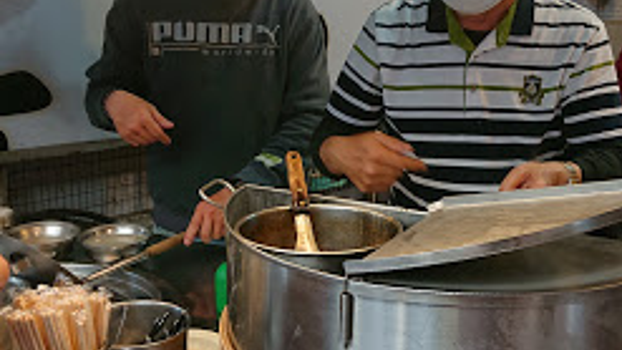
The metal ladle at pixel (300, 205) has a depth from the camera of 1.56 metres.
